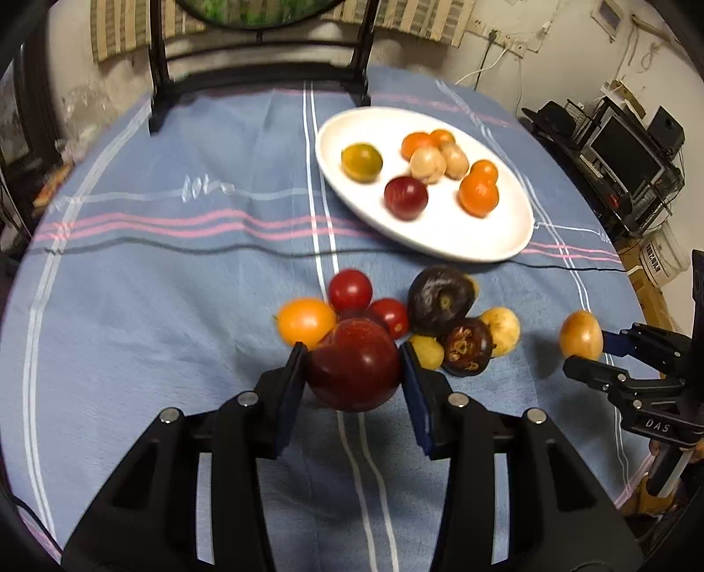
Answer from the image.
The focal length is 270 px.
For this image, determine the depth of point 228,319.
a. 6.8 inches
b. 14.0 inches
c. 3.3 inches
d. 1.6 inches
a.
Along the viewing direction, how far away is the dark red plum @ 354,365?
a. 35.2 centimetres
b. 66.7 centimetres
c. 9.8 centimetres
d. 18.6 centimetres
c.
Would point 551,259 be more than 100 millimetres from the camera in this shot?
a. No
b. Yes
b.
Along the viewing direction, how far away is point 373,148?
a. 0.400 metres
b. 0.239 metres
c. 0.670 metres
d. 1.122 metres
b.
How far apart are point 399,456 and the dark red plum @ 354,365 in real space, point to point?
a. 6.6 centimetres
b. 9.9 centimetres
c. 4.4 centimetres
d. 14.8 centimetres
b.
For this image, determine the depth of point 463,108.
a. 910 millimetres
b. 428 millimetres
b.
